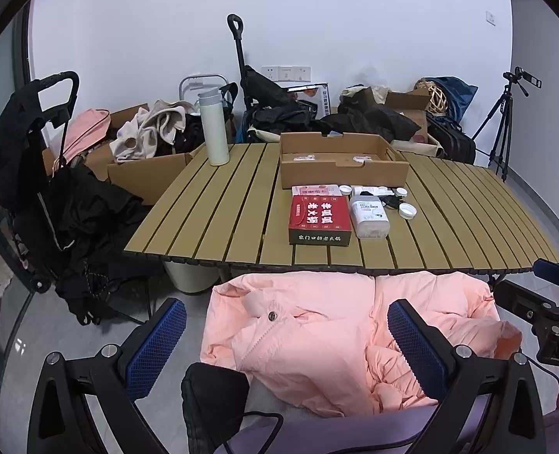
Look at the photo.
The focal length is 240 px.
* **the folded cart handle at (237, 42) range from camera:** 30.2 inches
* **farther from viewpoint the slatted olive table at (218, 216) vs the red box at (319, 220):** The slatted olive table
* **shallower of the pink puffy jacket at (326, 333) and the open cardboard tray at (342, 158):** The pink puffy jacket
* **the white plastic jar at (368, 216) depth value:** 15.9 inches
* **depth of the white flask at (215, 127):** 23.6 inches
